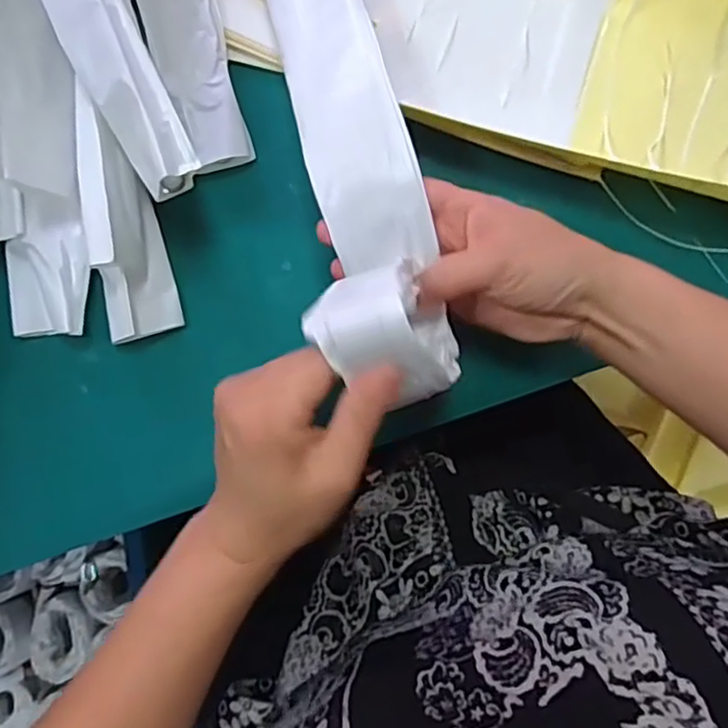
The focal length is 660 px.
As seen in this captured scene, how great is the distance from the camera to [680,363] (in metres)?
0.32

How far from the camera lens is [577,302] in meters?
0.32

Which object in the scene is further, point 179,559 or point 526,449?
point 526,449

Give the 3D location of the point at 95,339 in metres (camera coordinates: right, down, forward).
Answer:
(-0.159, -0.016, 0.389)

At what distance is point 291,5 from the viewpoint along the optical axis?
0.36 metres

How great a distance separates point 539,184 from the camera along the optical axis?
39.9 cm

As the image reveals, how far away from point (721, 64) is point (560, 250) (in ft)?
0.66

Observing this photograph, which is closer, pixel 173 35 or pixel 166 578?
pixel 166 578

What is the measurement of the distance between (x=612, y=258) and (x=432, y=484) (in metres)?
0.21

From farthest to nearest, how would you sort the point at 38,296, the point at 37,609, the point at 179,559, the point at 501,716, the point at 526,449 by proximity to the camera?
the point at 37,609 > the point at 526,449 > the point at 38,296 > the point at 179,559 > the point at 501,716

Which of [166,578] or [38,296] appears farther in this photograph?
[38,296]

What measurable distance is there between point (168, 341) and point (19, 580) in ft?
2.54

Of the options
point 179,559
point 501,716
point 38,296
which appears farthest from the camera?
point 38,296

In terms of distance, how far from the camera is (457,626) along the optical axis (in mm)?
296

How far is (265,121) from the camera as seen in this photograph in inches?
15.64

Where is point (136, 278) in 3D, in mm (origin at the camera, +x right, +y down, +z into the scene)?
(-128, -50, 367)

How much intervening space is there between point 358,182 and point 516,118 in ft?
0.41

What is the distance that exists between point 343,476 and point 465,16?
30.0cm

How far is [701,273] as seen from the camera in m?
0.40

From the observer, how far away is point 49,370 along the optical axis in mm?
388

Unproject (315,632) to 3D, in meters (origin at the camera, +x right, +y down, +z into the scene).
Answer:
(-0.031, 0.168, 0.452)

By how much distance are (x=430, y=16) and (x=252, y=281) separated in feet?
0.67

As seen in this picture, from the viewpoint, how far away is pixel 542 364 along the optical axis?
380 millimetres
